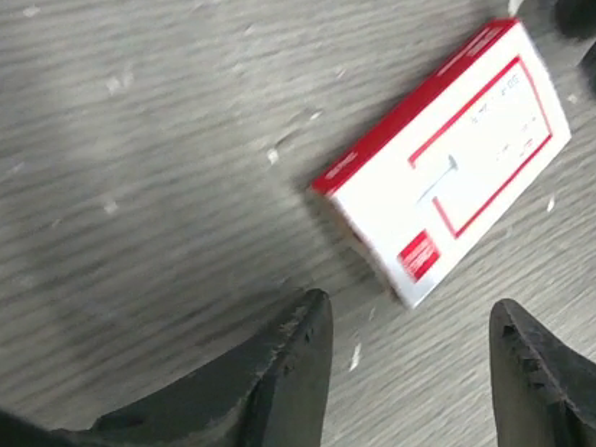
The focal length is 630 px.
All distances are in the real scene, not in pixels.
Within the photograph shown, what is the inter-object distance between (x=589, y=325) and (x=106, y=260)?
163 millimetres

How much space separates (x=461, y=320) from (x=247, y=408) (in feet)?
0.356

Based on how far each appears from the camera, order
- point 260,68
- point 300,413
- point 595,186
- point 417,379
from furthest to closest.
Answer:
point 595,186
point 417,379
point 260,68
point 300,413

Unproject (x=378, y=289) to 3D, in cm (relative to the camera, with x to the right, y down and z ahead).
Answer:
(2.1, 1.7, 16.0)

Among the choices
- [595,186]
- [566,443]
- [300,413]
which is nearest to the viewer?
[566,443]

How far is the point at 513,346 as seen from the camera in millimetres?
102

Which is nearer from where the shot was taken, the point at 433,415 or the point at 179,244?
the point at 179,244

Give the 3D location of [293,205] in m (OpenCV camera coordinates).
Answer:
(0.000, -0.004, 0.145)

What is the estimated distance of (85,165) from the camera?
0.405 feet

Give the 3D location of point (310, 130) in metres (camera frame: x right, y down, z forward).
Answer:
(0.003, -0.021, 0.142)

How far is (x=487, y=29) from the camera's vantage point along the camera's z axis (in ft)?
0.509

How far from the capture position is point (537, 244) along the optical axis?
0.186 meters

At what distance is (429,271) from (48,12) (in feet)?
0.311

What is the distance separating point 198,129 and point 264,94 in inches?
0.63

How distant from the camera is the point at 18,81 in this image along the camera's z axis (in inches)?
4.58

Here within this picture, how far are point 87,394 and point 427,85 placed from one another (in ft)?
0.329

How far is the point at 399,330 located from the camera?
166 millimetres

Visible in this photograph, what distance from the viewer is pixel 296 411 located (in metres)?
0.108

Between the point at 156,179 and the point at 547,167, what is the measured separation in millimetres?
115

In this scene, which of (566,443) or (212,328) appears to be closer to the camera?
(566,443)

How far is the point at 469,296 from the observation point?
0.176 meters

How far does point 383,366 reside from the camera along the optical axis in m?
0.166

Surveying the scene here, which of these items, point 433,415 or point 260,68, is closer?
point 260,68
